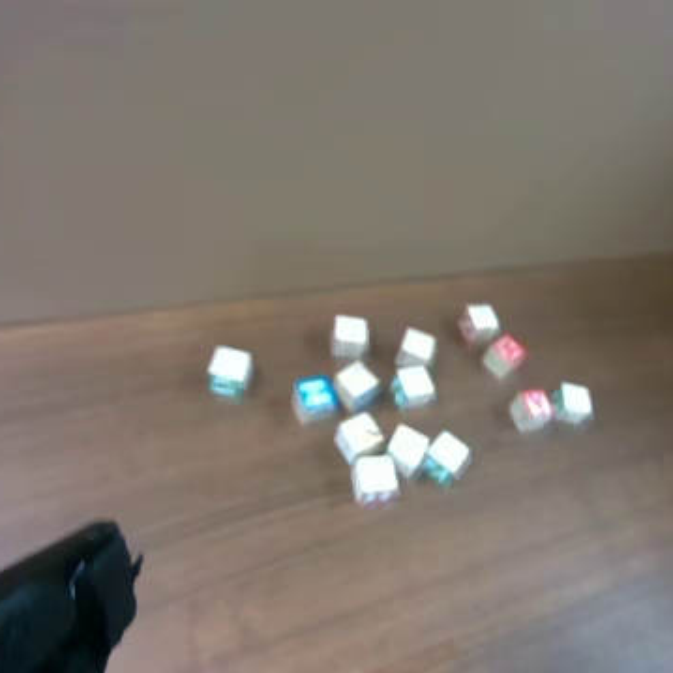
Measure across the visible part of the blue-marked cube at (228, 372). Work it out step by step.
Physical span ≈ 4.6 cm
Edges: (221, 396), (237, 348)
Span in pixels = sqrt((237 - 221)^2 + (396 - 348)^2) = 51 px
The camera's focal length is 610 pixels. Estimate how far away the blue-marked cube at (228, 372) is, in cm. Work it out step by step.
Depth = focal length * physical span / span in pixels = 610 * 4.6 / 51 = 55.0 cm
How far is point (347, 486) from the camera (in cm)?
53.4
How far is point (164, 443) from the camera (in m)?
0.514
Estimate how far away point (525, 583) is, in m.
0.522
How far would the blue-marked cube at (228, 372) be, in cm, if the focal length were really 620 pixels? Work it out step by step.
Depth = focal length * physical span / span in pixels = 620 * 4.6 / 51 = 55.9 cm
